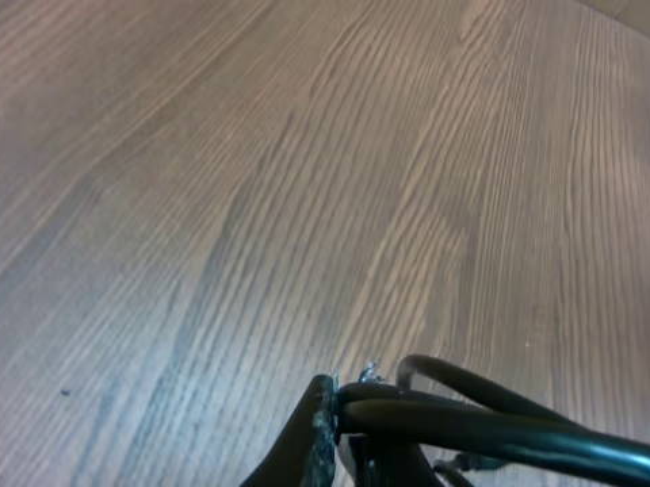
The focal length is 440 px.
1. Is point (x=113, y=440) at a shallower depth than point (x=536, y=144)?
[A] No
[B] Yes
[B] Yes
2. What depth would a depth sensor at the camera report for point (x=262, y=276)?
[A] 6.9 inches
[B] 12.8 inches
[B] 12.8 inches
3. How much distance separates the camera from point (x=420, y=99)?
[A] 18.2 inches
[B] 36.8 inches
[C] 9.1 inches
[A] 18.2 inches
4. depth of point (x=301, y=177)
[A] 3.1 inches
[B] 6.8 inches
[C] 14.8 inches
[C] 14.8 inches
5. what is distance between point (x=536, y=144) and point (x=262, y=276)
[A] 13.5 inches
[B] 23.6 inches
[A] 13.5 inches
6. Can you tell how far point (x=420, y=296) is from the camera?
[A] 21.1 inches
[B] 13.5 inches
[B] 13.5 inches
